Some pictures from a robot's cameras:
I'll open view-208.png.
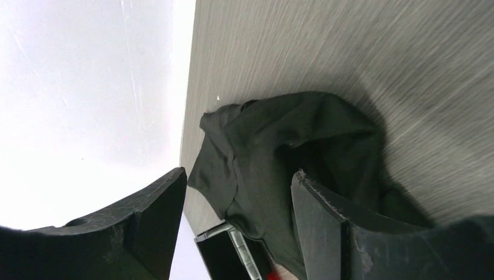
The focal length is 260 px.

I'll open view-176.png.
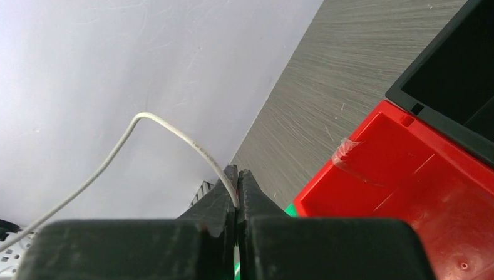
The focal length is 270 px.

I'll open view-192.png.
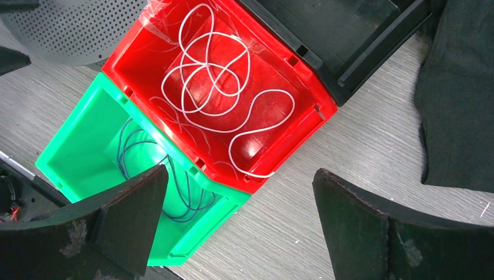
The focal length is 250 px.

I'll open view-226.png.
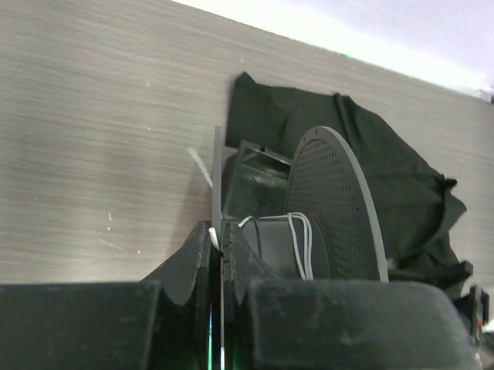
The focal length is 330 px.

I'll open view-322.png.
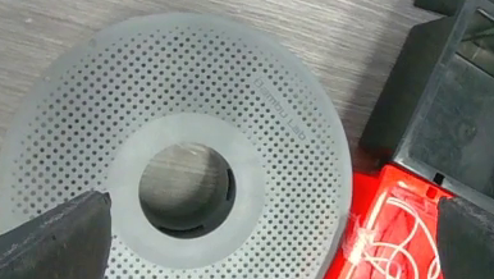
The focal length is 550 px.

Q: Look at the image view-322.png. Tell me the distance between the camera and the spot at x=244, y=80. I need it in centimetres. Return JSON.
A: {"estimate_cm": 31.8}
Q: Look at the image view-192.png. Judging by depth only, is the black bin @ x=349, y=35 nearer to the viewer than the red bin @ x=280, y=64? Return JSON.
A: {"estimate": false}
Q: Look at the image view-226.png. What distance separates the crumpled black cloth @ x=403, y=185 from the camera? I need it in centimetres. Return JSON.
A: {"estimate_cm": 63.4}
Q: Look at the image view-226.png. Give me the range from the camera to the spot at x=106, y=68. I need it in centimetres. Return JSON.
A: {"estimate_cm": 49.1}
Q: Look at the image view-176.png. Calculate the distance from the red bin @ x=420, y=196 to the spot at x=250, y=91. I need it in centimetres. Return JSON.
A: {"estimate_cm": 49.3}
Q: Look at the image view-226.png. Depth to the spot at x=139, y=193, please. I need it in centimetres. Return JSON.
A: {"estimate_cm": 49.3}
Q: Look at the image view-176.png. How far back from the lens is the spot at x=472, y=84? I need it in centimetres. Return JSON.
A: {"estimate_cm": 20.6}
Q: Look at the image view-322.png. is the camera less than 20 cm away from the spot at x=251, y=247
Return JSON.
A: {"estimate": false}
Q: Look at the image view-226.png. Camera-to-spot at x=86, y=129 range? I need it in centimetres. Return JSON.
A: {"estimate_cm": 47.1}
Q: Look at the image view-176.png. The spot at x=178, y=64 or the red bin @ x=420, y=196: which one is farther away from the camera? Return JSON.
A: {"estimate": "spot at x=178, y=64"}
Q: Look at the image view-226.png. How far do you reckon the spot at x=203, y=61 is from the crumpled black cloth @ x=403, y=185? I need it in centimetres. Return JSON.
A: {"estimate_cm": 42.4}
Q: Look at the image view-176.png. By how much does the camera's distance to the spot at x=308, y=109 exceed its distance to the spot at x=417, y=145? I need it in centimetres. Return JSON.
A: {"estimate_cm": 21.6}
